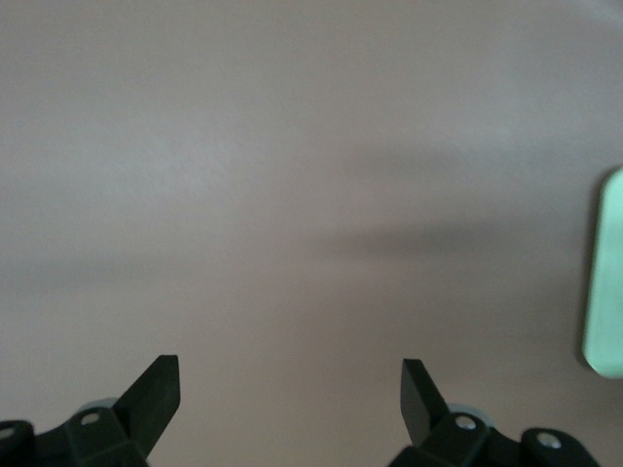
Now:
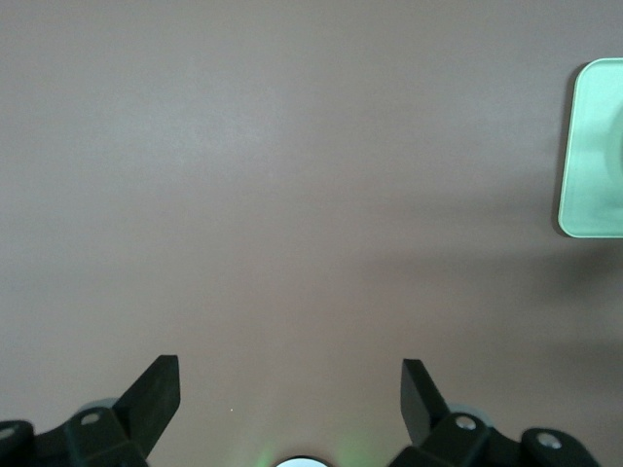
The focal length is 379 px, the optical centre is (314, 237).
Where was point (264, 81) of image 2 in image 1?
[207, 196]
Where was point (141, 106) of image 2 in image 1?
[45, 231]
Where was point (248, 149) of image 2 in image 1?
[191, 281]
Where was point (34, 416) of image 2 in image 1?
out of view
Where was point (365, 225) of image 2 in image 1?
[346, 367]
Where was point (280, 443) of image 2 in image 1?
out of view
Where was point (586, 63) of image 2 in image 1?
[614, 167]
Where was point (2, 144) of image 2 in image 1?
out of view
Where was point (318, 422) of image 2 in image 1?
out of view
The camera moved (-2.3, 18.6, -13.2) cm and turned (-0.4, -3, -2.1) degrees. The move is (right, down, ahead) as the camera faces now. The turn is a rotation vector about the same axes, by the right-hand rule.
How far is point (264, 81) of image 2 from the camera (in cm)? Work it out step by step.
Same point in image 1: (207, 196)
Lens distortion: small
Without the rotation = (207, 196) rotated by (0.4, 3, 2.1) degrees = (230, 190)
Parallax in y = 190 - 81 = 109 px
Pixels from centre = 190 - 237 = -47 px
Depth = (focal length * move down - pixels from centre * move ahead) / parallax = (379 * 18.6 - (-47) * (-13.2)) / 109 = (7049.4 - 620.4) / 109 = 6429 / 109 = 59.0 cm
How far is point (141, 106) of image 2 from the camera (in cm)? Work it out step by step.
Same point in image 1: (45, 231)
Lens distortion: small
Without the rotation = (45, 231) rotated by (0.4, 3, 2.1) degrees = (74, 219)
Parallax in y = 219 - 106 = 113 px
Pixels from centre = 219 - 237 = -18 px
Depth = (focal length * move down - pixels from centre * move ahead) / parallax = (379 * 18.6 - (-18) * (-13.2)) / 113 = (7049.4 - 237.6) / 113 = 6811.8 / 113 = 60.3 cm
